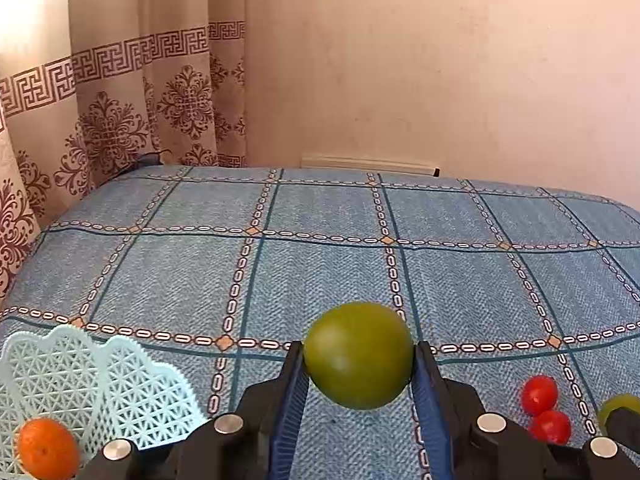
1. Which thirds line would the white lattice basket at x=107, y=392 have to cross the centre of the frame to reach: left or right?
right
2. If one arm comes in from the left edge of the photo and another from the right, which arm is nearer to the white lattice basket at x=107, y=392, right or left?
left
